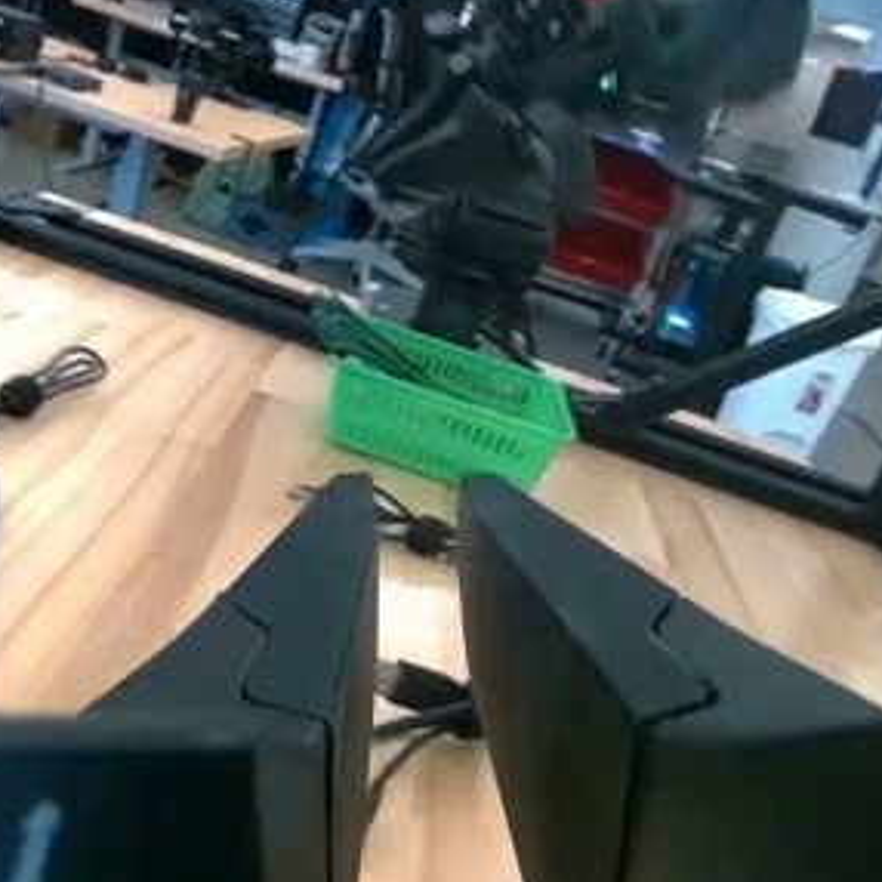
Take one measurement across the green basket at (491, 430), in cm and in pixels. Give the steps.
Actual size ≈ 13.7 cm
Edge pixels: (338, 375), (557, 450)
Size in pixels = √((557 - 338)² + (450 - 375)²) = 231 px
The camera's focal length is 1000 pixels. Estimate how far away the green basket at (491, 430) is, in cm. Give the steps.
Depth = focal length · actual size / size in pixels = 1000 · 13.7 / 231 = 59.3 cm
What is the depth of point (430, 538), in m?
0.516
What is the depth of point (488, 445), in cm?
59.7
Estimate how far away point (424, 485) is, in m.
0.599
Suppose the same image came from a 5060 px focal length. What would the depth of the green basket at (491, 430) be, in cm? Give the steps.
Depth = focal length · actual size / size in pixels = 5060 · 13.7 / 231 = 300.1 cm
